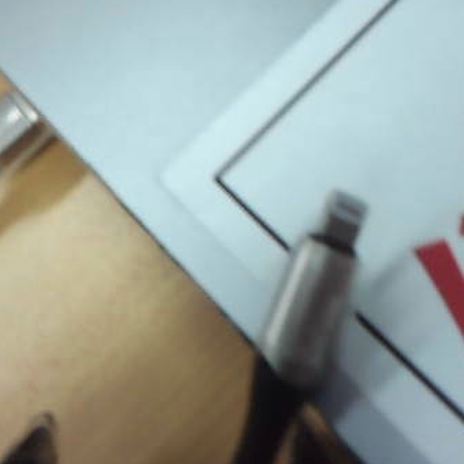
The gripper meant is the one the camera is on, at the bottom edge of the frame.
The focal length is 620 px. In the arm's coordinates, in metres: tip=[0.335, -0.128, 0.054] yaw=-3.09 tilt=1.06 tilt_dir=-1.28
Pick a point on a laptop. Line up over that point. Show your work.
Laptop: at (250, 36)
Spot straight below the gripper: (213, 459)
Gap right in the image ≈ 0.016 m
Gap up in the image ≈ 0.072 m
Image right, in the arm's axes = (cos(yaw), sin(yaw)) = (cos(-3.09), sin(-3.09)) = (-0.999, -0.052)
Image up, in the arm's axes = (-sin(yaw), cos(yaw)) = (0.052, -0.999)
Move = gap right × image right + gap up × image up = 0.016 × (-0.999, -0.052) + 0.072 × (0.052, -0.999) = (-0.012, -0.073) m
Target = tip + move = (0.335, -0.128) + (-0.012, -0.073) = (0.323, -0.201) m
Length of the move = √((-0.012)² + (-0.073)²) = 0.074 m
Lined up before the move (within 0.02 m)? 0.074 ≥ 0.02, so no
